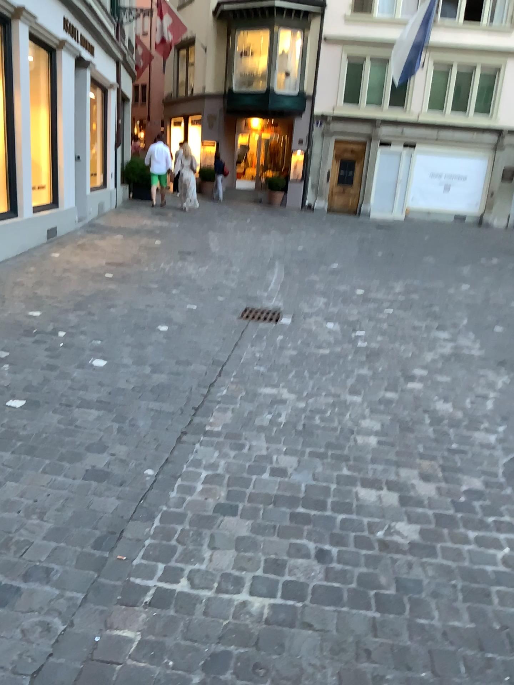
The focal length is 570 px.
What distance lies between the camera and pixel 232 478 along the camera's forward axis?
2490 millimetres

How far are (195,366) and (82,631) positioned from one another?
7.43ft

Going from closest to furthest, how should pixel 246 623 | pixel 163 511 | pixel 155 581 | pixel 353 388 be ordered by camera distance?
pixel 246 623 → pixel 155 581 → pixel 163 511 → pixel 353 388

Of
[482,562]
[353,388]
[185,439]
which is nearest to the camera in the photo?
[482,562]

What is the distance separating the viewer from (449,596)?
72.8 inches

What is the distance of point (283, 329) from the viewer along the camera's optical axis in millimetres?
4633

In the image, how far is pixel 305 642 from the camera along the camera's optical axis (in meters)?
1.61

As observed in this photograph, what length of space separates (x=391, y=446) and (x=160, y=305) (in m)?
2.58

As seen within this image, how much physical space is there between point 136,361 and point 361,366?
1.51 m

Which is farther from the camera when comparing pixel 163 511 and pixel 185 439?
pixel 185 439

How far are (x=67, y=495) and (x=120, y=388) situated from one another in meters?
1.12

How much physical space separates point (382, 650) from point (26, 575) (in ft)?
3.64

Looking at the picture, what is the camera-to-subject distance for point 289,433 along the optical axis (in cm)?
293

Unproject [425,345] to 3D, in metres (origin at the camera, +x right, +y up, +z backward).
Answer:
(1.23, -0.07, -4.15)

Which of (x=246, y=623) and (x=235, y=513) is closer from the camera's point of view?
(x=246, y=623)

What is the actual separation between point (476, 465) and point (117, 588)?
1.67 m

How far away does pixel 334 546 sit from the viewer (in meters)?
2.07

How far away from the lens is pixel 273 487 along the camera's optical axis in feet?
8.01

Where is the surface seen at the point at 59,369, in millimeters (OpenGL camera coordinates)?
(-1194, -208, -3455)

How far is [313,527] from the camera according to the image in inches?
85.4

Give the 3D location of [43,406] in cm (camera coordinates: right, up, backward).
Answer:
(-110, -37, -294)

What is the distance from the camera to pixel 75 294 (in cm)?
477

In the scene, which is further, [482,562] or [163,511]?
[163,511]
